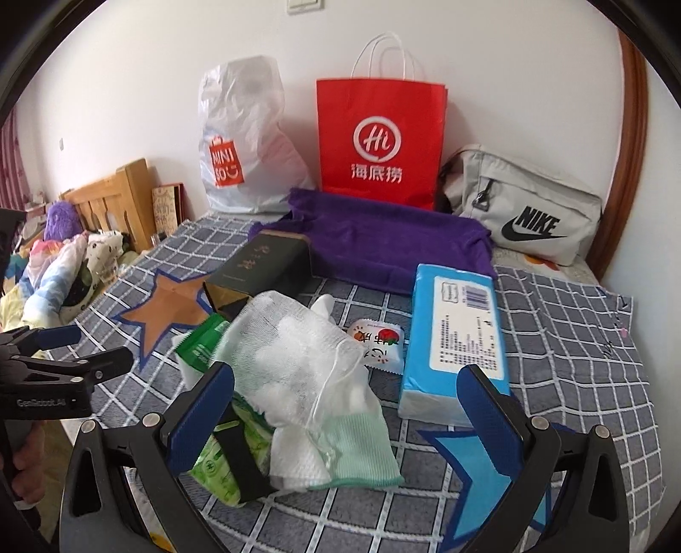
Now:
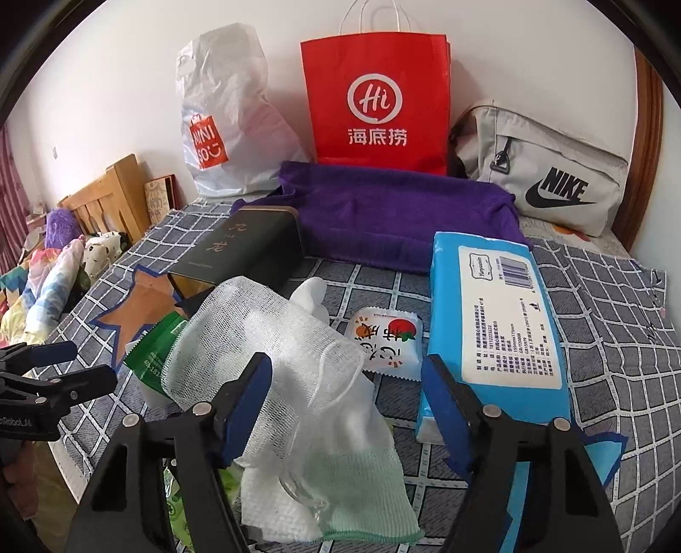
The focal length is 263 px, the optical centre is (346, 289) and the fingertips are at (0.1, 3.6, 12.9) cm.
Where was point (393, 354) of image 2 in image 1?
[381, 354]
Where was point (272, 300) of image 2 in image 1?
[299, 309]
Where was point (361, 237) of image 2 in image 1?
[360, 264]
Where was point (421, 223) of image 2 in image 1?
[409, 252]
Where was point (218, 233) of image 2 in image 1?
[244, 252]
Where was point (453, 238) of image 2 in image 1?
[432, 270]
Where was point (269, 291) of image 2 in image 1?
[297, 303]
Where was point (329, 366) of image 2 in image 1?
[341, 355]
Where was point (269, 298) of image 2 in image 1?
[297, 308]
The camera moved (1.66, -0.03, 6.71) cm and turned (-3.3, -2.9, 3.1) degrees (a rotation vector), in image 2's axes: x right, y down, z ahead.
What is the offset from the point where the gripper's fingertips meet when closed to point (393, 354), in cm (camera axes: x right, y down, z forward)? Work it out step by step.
In image 1: (381, 354)
Lens distortion: small
With the camera's turn undone = (381, 354) rotated by (3.3, 2.9, -3.1) degrees = (397, 336)
Disparity in y = 336 - 354 = -18 px
Pixels from centre = 336 - 289 = 47 px
Depth = (focal length * move down - pixels from centre * move ahead) / disparity = (263 * (-0.03) - 47 * 6.71) / (-18) = (-7.89 - 315.37) / (-18) = -323.26 / (-18) = 18.0 cm
Right of the camera ~ 3.4 cm
Down from the camera ~ 4.6 cm
From the fingertips = (right, down, depth) - fingertips = (3.4, 4.6, 18.0) - (0.1, 3.6, 12.9) = (3.3, 1.0, 5.1) cm
Between the fingers? no
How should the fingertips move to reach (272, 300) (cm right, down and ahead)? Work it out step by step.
In image 1: (299, 309)
Lens distortion: small
With the camera's turn undone = (299, 309) rotated by (3.3, 2.9, -3.1) degrees = (313, 296)
Disparity in x = 313 - 272 = 41 px
Pixels from centre = 313 - 346 = -33 px
Depth = (focal length * move right - pixels from centre * move ahead) / disparity = (263 * 1.66 - (-33) * 6.71) / 41 = (436.58 - (-221.43)) / 41 = 658.01 / 41 = 16.0 cm
Right of the camera = (x - centre x) * depth / focal length = (272 - 346) * 16.0 / 263 = -4.5 cm
Down from the camera = (y - centre y) * depth / focal length = (300 - 289) * 16.0 / 263 = 0.7 cm
From the fingertips = (right, down, depth) - fingertips = (-4.5, 0.7, 16.0) - (0.1, 3.6, 12.9) = (-4.6, -2.9, 3.1) cm
Between the fingers? no
